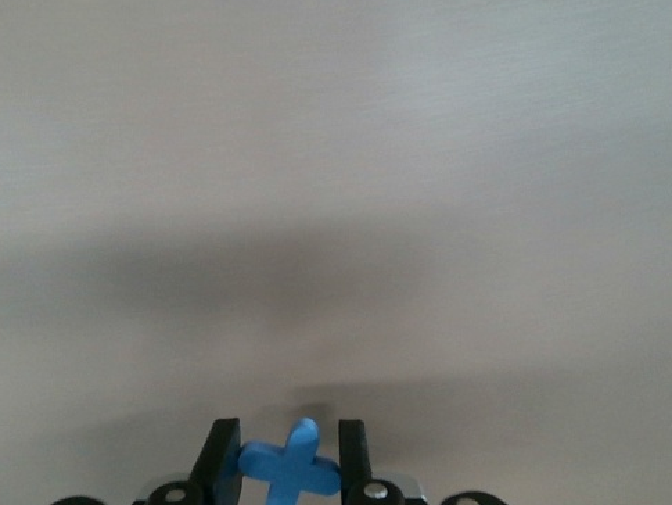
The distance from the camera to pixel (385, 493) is 11.6 centimeters.
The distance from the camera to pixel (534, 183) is 16.5 centimeters.
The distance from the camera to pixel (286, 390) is 17.7 centimeters.
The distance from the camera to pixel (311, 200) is 16.8 centimeters.
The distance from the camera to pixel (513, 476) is 18.0 centimeters.
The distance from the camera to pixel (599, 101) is 16.1 centimeters.
